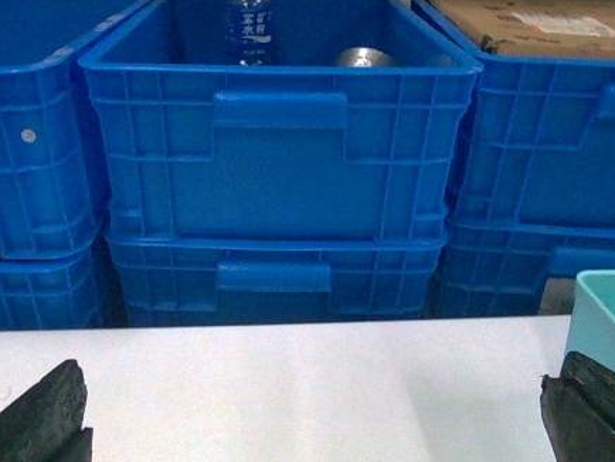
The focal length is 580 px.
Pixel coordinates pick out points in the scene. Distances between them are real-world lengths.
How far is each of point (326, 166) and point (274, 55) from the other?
0.401 meters

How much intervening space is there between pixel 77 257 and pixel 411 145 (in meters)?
0.298

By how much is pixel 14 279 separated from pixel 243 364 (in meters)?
0.209

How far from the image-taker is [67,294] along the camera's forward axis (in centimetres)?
48.5

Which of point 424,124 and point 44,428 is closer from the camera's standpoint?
point 44,428

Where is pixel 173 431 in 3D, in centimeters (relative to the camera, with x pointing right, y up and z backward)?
(-9.5, -14.2, -39.7)

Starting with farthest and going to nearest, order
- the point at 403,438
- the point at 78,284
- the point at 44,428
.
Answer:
the point at 78,284 > the point at 403,438 > the point at 44,428

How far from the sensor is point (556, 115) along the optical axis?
512mm

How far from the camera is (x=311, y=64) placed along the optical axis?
838mm

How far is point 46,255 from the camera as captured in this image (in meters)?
0.468

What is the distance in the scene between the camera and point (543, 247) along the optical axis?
57.4 cm

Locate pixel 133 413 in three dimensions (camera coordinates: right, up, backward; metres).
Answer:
(-0.127, -0.133, -0.410)

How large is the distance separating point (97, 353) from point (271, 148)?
22.1cm

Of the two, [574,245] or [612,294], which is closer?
[612,294]

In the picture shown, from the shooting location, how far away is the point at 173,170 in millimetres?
480

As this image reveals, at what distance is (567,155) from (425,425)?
28.3 centimetres

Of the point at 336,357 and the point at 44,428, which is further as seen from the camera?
the point at 336,357

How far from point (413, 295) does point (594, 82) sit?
9.52 inches

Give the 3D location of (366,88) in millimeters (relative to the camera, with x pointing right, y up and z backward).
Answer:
(45, 110, -448)

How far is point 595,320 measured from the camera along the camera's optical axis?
0.373 m

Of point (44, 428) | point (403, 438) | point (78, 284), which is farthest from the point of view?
point (78, 284)

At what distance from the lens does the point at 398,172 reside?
1.620ft

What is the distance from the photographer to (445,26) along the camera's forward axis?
2.010 ft
